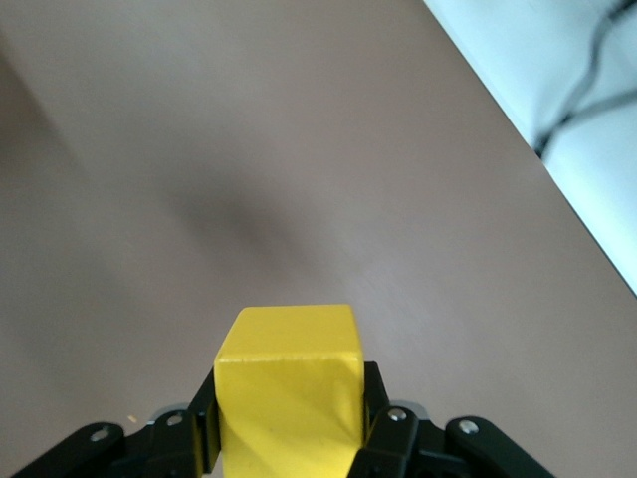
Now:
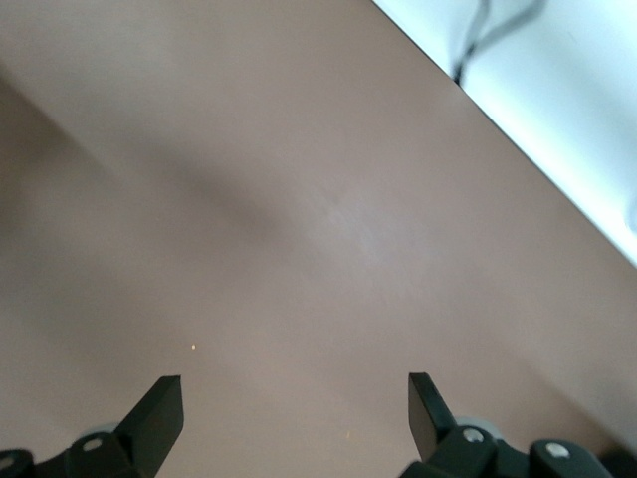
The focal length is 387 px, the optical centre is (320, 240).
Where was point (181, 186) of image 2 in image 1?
[170, 213]
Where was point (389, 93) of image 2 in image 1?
[451, 152]
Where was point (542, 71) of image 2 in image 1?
out of view
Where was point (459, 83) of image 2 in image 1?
[541, 156]
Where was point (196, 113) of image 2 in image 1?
[210, 129]
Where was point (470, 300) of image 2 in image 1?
hidden
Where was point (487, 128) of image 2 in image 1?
[567, 219]
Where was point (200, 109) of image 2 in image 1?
[215, 125]
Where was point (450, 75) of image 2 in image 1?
[531, 146]
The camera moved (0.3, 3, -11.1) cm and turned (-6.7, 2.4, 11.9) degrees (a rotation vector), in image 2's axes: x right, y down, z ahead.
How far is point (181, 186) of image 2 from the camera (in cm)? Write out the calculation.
Same point in image 1: (170, 213)
Lens distortion: small
With the camera's turn undone = (170, 213) rotated by (6.7, -2.4, -11.9) degrees = (142, 201)
Shift in x = 142 - 181 = -39 px
Pixels from centre = 142 - 320 = -178 px
Depth = (focal length * move right - pixels from centre * move ahead) / shift = (387 * 0.3 - (-178) * (-11.1)) / (-39) = (116.1 - 1975.8) / (-39) = -1859.7 / (-39) = 47.7 cm
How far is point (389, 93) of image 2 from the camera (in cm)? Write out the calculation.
Same point in image 1: (451, 152)
Lens distortion: small
With the camera's turn undone = (451, 152) rotated by (6.7, -2.4, -11.9) degrees = (412, 80)
Shift in x = 412 - 389 = 23 px
Pixels from centre = 412 - 320 = 92 px
Depth = (focal length * move right - pixels from centre * move ahead) / shift = (387 * 0.3 - 92 * (-11.1)) / 23 = (116.1 - (-1021.2)) / 23 = 1137.3 / 23 = 49.4 cm
